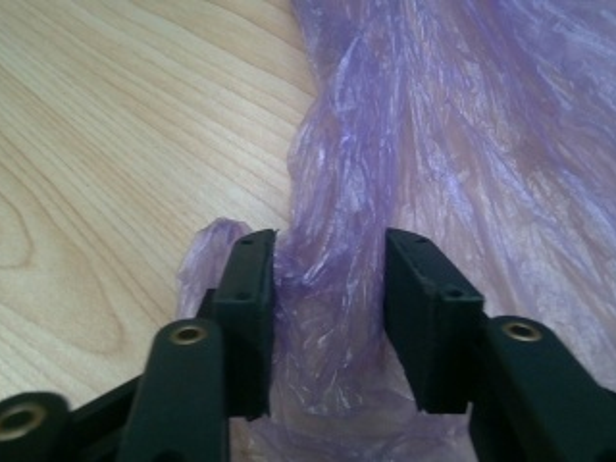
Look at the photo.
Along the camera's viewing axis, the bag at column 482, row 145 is 12.2 centimeters out.
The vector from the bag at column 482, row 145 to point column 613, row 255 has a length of 4.3 centimeters.
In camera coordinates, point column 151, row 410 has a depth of 5.0 centimeters.
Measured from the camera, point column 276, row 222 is 10.6 centimeters away.
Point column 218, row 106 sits 14.0 centimeters from the camera.
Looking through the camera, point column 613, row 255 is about 10.4 centimeters away.
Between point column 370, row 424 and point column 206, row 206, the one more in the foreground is point column 370, row 424.
